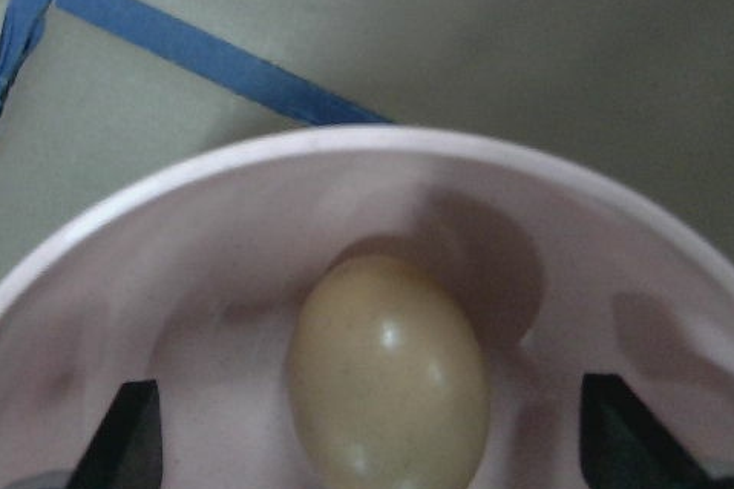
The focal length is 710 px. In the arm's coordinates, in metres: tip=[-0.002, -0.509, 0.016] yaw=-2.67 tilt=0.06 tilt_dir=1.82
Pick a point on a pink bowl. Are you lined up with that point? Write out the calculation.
Pink bowl: pixel (175, 284)
Spot straight below the gripper: (365, 399)
Offset right in the picture ~ -0.042 m
Offset up in the picture ~ 0.027 m
Picture right, in the arm's axes = (cos(yaw), sin(yaw)) = (cos(-2.67), sin(-2.67)) = (-0.891, -0.454)
Picture up, in the arm's axes = (-sin(yaw), cos(yaw)) = (0.454, -0.891)
Move = offset right * picture right + offset up * picture up = -0.042 * (-0.891, -0.454) + 0.027 * (0.454, -0.891) = (0.050, -0.005) m
Target = tip + move = (-0.002, -0.509) + (0.050, -0.005) = (0.048, -0.514) m
Distance to move = sqrt(0.050**2 + (-0.005)**2) = 0.050 m
Lined up (within 0.02 m)? 0.050 >= 0.02, so no
